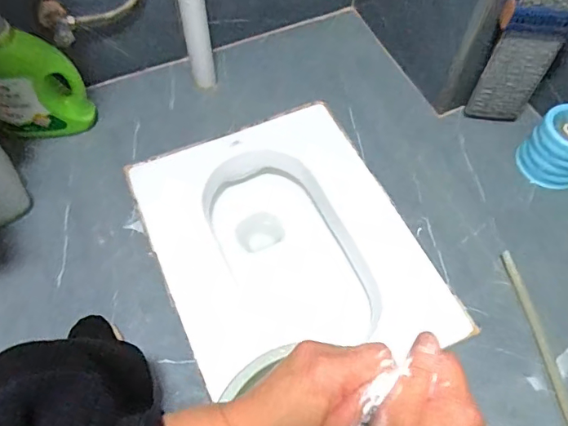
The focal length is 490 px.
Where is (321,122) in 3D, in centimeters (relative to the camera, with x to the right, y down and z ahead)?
(7.9, -18.9, 101.8)

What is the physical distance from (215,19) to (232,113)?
205mm

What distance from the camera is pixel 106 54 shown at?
1004mm

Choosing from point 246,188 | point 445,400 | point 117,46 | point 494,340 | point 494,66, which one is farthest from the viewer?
point 246,188

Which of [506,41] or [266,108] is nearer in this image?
[506,41]

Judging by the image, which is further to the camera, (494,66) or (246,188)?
(246,188)

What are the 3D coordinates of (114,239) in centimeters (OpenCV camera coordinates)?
(-30.2, 4.7, 87.4)

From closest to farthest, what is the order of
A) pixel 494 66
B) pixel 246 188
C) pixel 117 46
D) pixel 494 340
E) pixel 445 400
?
pixel 445 400, pixel 494 340, pixel 494 66, pixel 117 46, pixel 246 188

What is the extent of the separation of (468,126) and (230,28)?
21.67 inches

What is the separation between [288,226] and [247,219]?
3.69 inches

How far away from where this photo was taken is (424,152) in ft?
3.23

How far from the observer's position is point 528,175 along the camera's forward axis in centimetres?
94.3

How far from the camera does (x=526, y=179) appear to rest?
3.092ft

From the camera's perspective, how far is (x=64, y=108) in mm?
945

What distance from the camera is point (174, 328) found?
804mm

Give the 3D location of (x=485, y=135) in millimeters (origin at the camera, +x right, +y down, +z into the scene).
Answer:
(409, -157, 997)

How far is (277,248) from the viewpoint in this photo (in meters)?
1.08

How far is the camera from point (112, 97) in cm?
103.2

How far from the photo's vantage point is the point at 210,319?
83.5 cm

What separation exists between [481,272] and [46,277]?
74.9 cm

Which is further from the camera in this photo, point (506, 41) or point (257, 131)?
point (257, 131)

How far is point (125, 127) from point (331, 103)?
16.99 inches

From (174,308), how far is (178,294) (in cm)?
2.7
